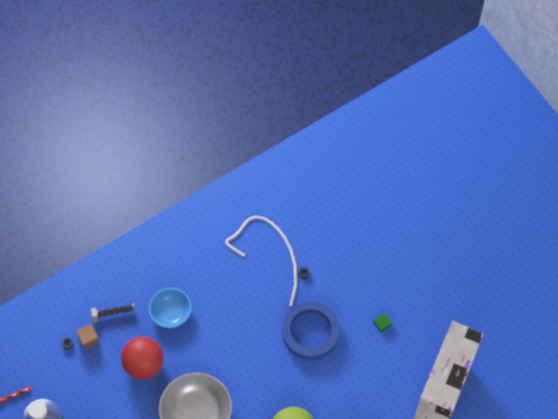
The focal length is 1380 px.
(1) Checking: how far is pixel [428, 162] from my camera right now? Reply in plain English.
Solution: It's about 2.70 metres away.
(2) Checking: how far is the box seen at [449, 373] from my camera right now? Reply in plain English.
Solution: It's about 2.33 metres away.
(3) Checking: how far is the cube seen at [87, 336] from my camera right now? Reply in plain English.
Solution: It's about 2.52 metres away.
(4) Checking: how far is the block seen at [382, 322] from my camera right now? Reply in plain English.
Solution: It's about 2.55 metres away.
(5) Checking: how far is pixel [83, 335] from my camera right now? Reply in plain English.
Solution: It's about 2.52 metres away.
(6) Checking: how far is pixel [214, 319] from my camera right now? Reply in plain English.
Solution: It's about 2.57 metres away.
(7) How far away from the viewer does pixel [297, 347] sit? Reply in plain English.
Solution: 2.52 metres, roughly.
